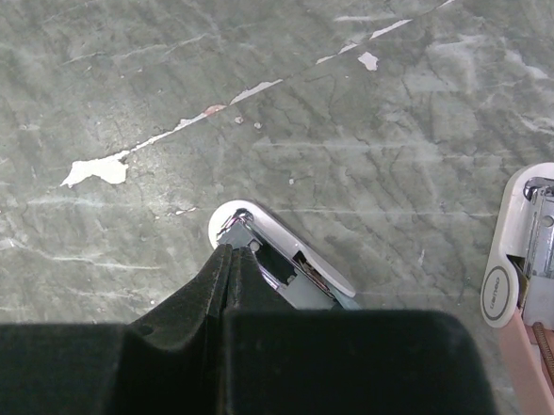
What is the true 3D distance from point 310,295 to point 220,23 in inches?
4.9 inches

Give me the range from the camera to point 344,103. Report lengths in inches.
7.0 inches

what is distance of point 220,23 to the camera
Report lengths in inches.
7.1 inches

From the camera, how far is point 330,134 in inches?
7.0 inches

